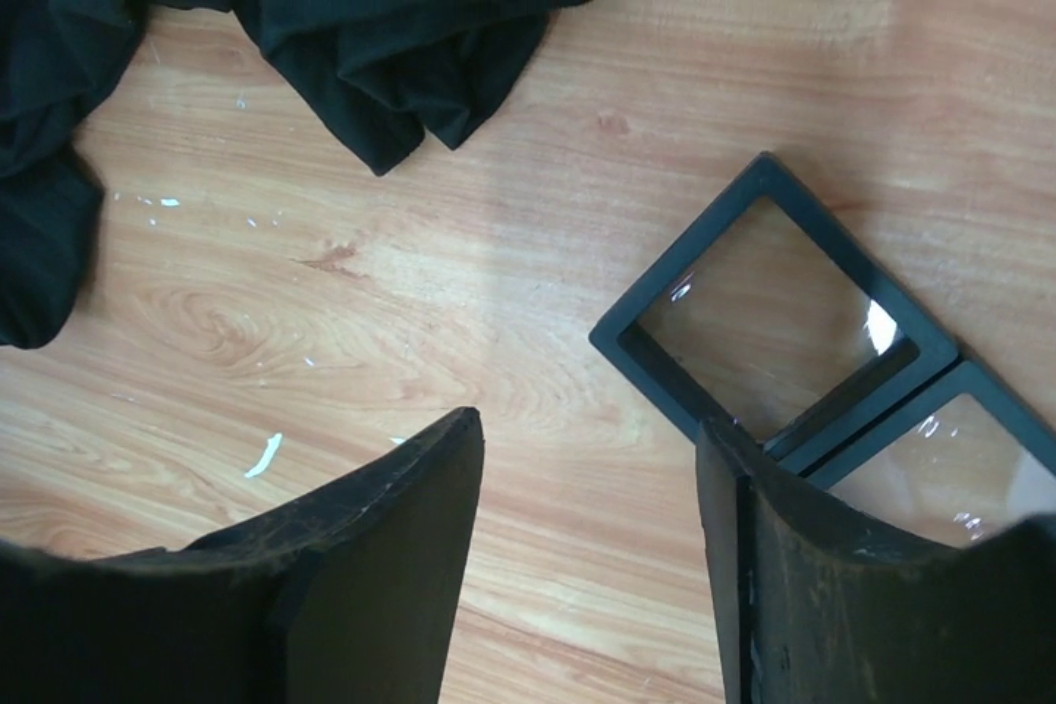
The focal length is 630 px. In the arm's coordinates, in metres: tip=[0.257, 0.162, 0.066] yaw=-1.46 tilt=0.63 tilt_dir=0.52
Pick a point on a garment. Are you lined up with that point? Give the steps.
Garment: pixel (421, 74)
Where the gripper would land if lowered vertically: (626, 375)
Error right in the image ≈ -0.054 m
Error up in the image ≈ 0.082 m
Image right, in the arm's axes = (cos(yaw), sin(yaw)) = (cos(-1.46), sin(-1.46)) = (0.111, -0.994)
Image up, in the arm's axes = (-sin(yaw), cos(yaw)) = (0.994, 0.111)
Move = error right · image right + error up · image up = -0.054 · (0.111, -0.994) + 0.082 · (0.994, 0.111) = (0.076, 0.063) m
New position = tip + move = (0.257, 0.162) + (0.076, 0.063) = (0.333, 0.225) m
Distance to move = √(0.076² + 0.063²) = 0.099 m
Lined up (within 0.02 m)? 0.099 ≥ 0.02, so no
